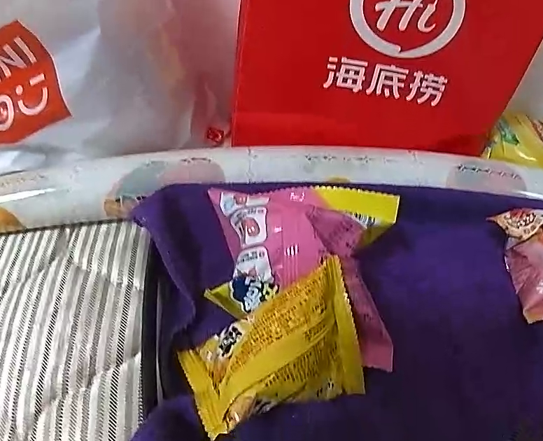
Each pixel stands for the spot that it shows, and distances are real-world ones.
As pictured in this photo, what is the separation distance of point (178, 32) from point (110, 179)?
0.128 m

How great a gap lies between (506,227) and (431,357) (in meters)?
0.109

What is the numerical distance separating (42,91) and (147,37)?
7.7cm

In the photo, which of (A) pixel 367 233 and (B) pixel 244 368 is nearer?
(B) pixel 244 368

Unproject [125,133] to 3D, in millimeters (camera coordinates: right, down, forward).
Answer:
(-106, -66, 295)

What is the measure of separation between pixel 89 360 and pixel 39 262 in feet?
0.309

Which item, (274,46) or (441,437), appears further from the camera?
(274,46)

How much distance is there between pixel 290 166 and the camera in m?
0.292

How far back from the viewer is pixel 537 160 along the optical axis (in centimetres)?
37.1

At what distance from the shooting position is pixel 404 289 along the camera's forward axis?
26.0cm

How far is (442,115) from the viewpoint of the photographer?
13.07 inches

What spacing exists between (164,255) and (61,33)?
0.159 meters

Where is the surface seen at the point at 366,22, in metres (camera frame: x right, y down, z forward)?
(0.058, -0.147, 0.284)

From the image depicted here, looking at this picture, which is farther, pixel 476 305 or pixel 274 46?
pixel 274 46

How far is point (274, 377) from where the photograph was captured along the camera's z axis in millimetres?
160

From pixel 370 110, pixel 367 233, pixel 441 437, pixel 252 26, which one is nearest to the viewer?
pixel 441 437

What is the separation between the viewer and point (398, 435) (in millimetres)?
184

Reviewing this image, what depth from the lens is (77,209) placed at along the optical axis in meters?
0.277

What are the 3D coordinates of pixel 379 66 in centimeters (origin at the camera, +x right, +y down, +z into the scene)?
(7.4, -12.0, 30.7)

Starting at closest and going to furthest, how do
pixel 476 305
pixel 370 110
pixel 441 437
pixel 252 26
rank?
pixel 441 437 → pixel 476 305 → pixel 252 26 → pixel 370 110

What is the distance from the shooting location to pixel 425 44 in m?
0.292

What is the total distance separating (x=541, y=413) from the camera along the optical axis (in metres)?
0.194

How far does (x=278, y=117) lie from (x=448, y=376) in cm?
22.9
